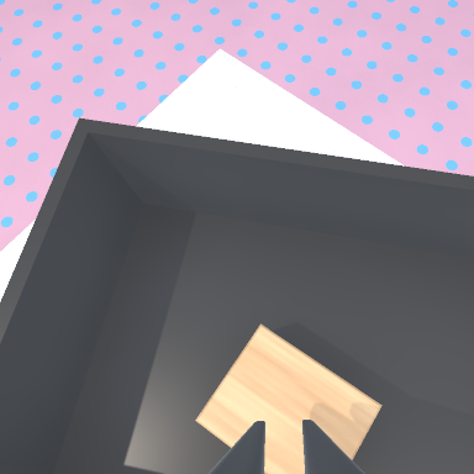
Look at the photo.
Looking at the wrist camera feed, what's the up/down separation between the point at (63, 11) and the gripper's pointing line?
Options: 12.4 centimetres down | 12.4 centimetres up
-> 12.4 centimetres up
Is the separation between the bin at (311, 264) and the tool tip below 3 centimetres?
Options: No | Yes
-> No
How far ahead along the tool axis is the block from the TCP?
Options: 3.4 centimetres | 2.3 centimetres
-> 2.3 centimetres
What is the separation between the fingertips and the point at (116, 415)?
Options: 17.6 centimetres | 8.0 centimetres | 38.8 centimetres | 85.3 centimetres
-> 8.0 centimetres
What lateral offset separates the point at (63, 11) from the gripper's fingertips?
Options: 12.0 centimetres to the right | 12.0 centimetres to the left
-> 12.0 centimetres to the left
How far ahead of the fingertips is the point at (63, 11), measured along the gripper's pointing direction?
Options: 18.0 centimetres | 37.2 centimetres | 76.7 centimetres | 8.7 centimetres
-> 18.0 centimetres
